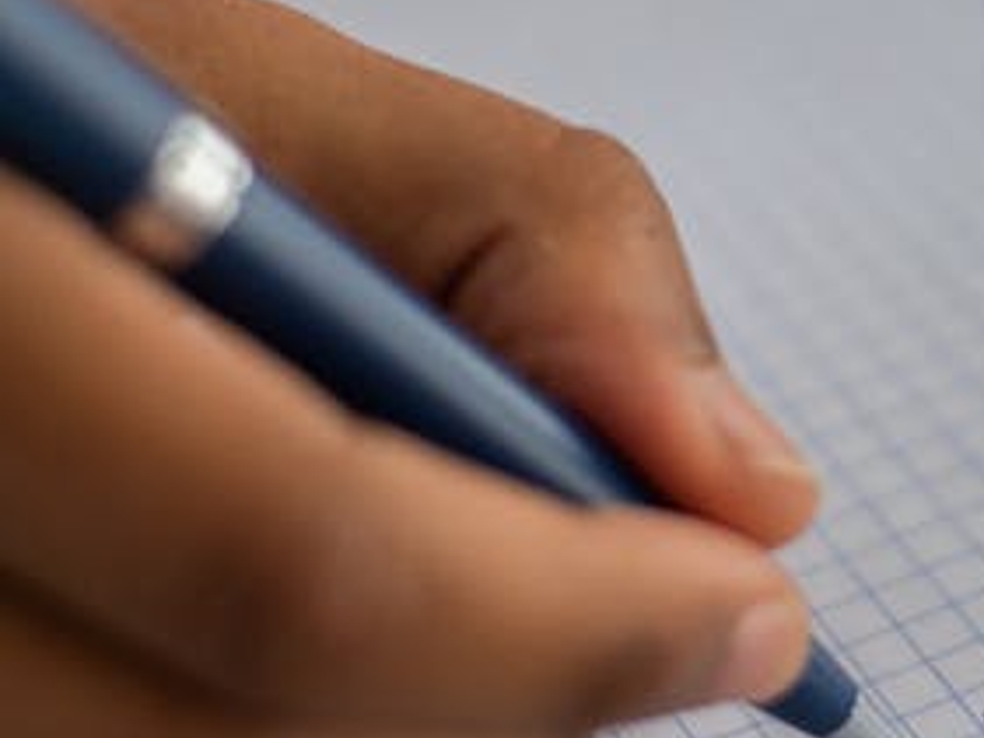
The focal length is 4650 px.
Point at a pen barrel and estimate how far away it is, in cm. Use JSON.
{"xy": [428, 382], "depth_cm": 35.0}
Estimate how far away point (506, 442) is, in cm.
35.3
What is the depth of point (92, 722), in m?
0.343
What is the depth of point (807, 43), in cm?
50.5
